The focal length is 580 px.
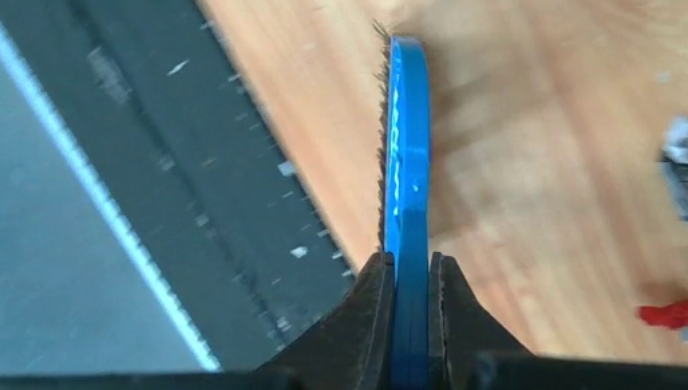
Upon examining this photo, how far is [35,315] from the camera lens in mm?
415

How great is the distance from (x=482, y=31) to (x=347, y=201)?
10.1cm

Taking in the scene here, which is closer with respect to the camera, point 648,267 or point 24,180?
point 648,267

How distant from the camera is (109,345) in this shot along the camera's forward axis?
0.39 m

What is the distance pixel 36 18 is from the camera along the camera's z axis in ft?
1.01

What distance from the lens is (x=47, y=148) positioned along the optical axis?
34.3 centimetres

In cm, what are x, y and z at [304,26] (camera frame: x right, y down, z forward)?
(-1.6, -7.2, 24.7)

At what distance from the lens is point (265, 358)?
32.9cm

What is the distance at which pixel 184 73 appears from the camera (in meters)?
0.28

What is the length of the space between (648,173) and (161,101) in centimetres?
22.6

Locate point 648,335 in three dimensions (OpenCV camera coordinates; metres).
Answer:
(0.129, 0.059, 0.229)

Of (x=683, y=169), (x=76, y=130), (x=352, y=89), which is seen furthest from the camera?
(x=76, y=130)

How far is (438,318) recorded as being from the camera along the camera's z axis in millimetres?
98

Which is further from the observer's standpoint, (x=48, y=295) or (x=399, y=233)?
(x=48, y=295)

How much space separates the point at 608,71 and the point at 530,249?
81mm

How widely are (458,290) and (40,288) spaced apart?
36.3 centimetres

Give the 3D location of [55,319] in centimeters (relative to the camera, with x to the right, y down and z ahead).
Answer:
(-19.1, 8.3, 40.6)

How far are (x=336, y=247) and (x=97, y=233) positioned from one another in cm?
15.6

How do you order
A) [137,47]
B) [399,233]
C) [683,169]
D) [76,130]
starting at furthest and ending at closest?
[76,130] → [137,47] → [683,169] → [399,233]

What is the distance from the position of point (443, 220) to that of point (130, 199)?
0.18 metres

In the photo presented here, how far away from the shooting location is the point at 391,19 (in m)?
0.23

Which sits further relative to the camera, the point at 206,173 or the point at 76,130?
the point at 76,130

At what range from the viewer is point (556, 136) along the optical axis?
8.50 inches
